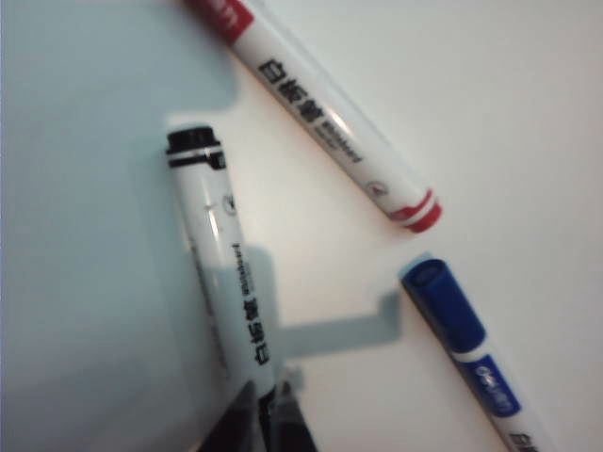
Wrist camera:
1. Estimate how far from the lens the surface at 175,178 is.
The surface at 175,178 sits 4.6 inches from the camera.
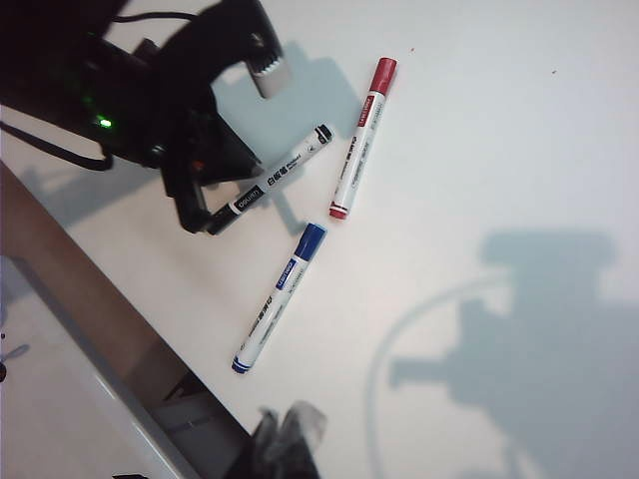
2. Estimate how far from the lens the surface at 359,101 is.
The surface at 359,101 sits 16.1 inches from the camera.
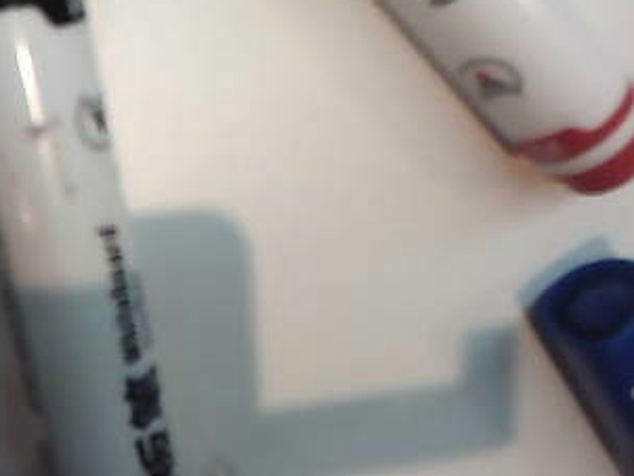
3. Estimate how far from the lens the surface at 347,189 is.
The surface at 347,189 sits 4.7 inches from the camera.
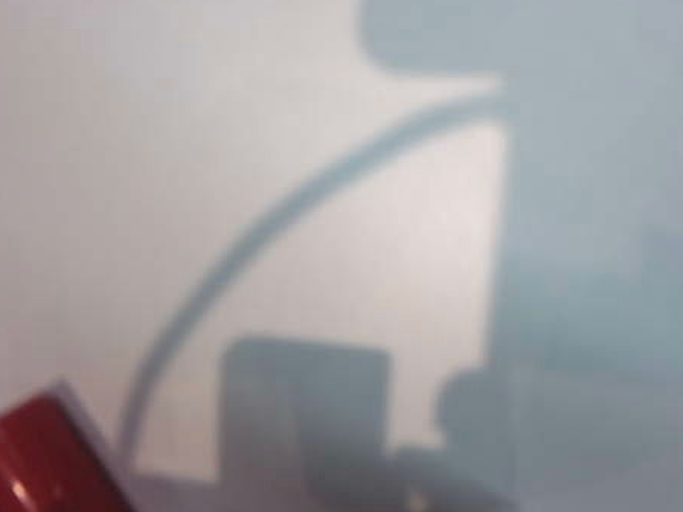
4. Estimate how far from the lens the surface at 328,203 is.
The surface at 328,203 sits 4.2 inches from the camera.
